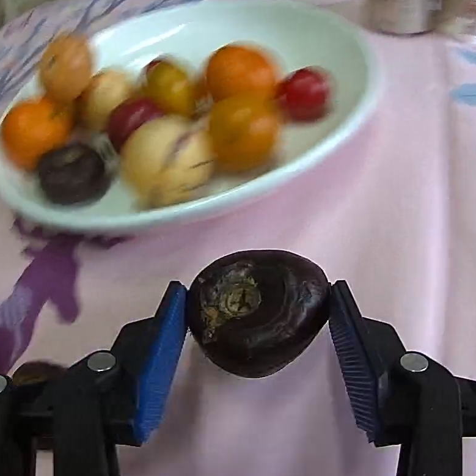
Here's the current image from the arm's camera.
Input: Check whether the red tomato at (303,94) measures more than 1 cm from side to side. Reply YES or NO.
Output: YES
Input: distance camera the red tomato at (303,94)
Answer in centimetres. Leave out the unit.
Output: 20.1
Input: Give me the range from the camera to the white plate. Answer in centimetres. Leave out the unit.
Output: 27.6
